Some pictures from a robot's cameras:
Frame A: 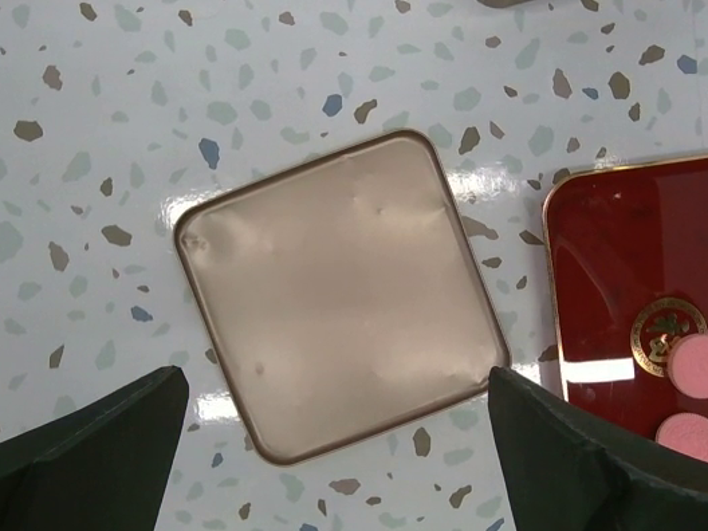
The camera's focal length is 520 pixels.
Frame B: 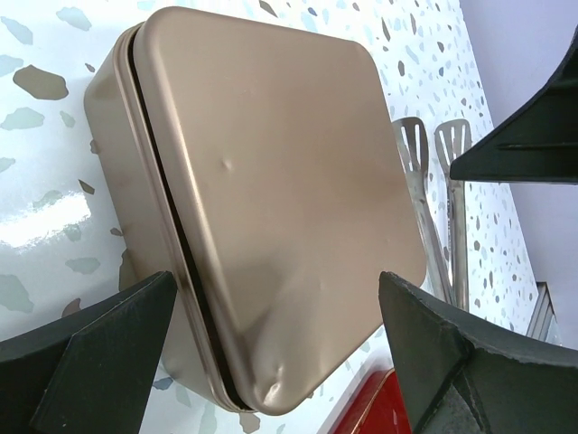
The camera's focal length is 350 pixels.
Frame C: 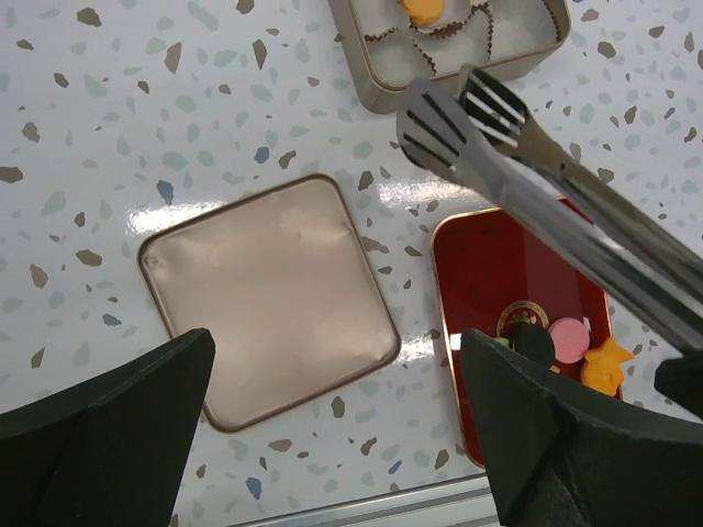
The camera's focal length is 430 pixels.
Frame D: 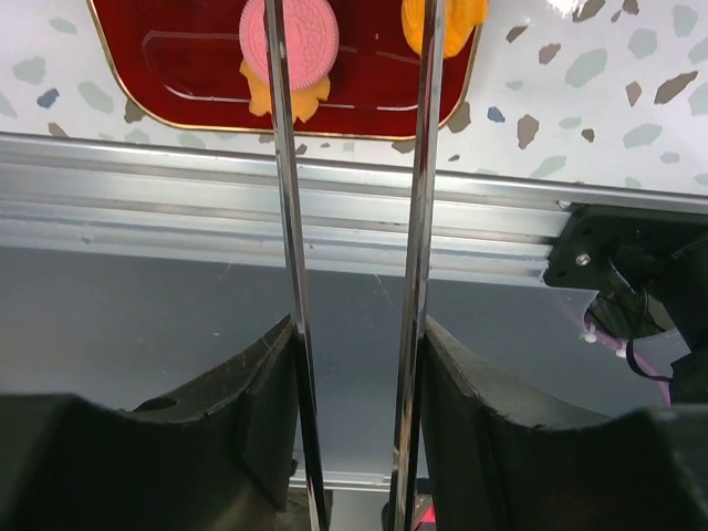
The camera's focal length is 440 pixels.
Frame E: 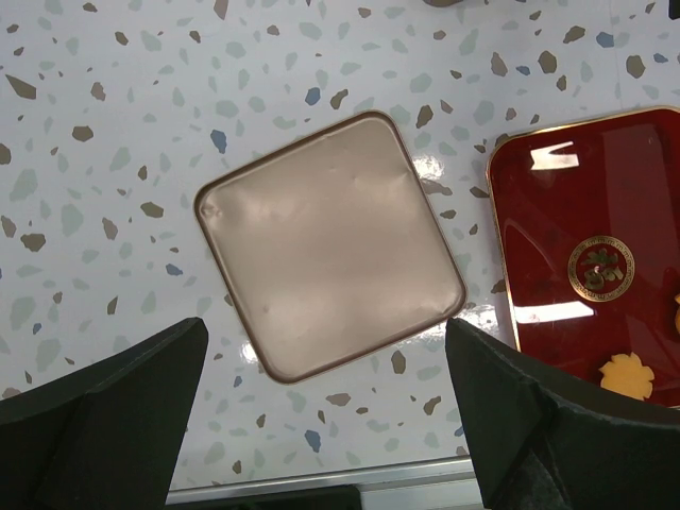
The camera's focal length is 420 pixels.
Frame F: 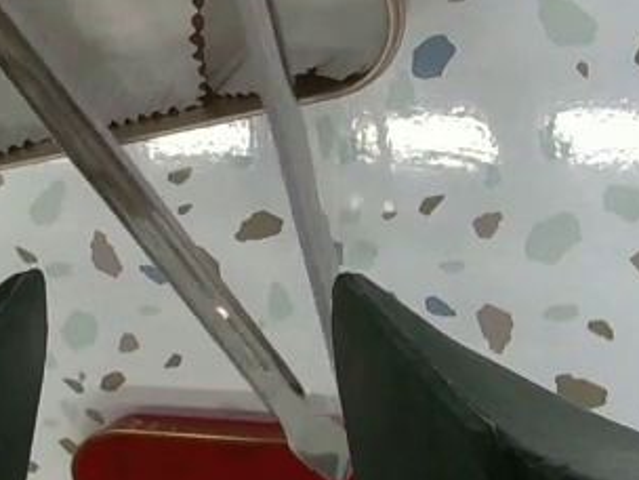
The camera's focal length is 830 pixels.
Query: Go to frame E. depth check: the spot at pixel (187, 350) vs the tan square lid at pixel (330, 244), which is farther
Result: tan square lid at pixel (330, 244)
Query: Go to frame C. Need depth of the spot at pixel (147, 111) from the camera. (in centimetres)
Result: 36.5
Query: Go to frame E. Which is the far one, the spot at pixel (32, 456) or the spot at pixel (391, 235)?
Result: spot at pixel (391, 235)
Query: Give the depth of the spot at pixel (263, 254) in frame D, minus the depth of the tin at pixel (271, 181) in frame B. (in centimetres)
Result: 14.4
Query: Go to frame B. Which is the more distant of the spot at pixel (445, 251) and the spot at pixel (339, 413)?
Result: spot at pixel (445, 251)
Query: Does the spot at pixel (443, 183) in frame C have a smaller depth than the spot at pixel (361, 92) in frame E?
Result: No
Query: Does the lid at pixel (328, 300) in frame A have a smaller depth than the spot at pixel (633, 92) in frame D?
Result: No
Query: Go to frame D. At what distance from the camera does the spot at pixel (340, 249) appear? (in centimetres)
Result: 30.6
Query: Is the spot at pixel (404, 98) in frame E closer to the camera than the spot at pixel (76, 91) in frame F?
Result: No
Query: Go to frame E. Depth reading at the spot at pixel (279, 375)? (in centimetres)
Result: 36.0
